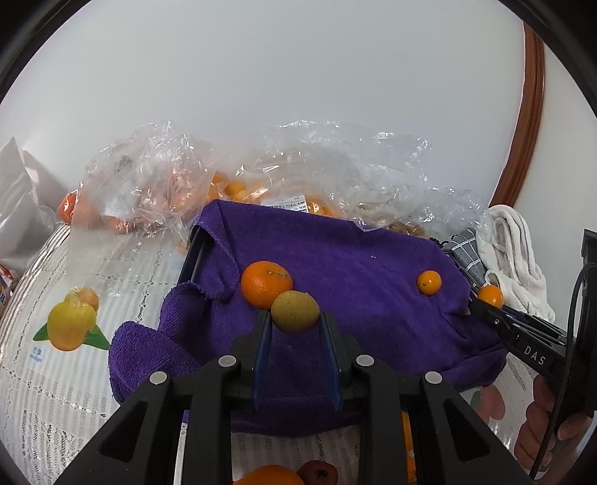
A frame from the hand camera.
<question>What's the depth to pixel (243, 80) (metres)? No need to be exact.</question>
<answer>The camera is 0.24 metres from pixel (243, 80).</answer>
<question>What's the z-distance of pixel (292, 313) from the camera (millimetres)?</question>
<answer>Approximately 113 millimetres.</answer>
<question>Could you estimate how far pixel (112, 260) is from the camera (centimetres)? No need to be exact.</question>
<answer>17 centimetres.</answer>
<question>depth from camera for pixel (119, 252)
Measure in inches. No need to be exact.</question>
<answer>It's about 7 inches away.</answer>
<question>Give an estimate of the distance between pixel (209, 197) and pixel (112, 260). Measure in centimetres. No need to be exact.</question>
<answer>I get 13 centimetres.</answer>
